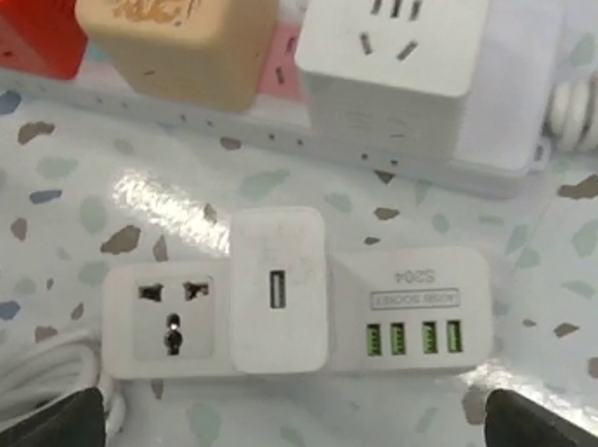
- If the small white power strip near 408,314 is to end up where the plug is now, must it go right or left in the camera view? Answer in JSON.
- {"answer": "left"}
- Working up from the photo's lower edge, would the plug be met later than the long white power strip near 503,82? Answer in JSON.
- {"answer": "no"}
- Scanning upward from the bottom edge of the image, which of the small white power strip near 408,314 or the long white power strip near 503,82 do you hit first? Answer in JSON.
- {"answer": "the small white power strip"}
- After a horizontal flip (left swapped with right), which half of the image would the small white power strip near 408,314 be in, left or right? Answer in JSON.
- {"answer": "left"}
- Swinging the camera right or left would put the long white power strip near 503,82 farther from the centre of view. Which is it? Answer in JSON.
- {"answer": "left"}
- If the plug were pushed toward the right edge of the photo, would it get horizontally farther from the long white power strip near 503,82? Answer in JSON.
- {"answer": "no"}
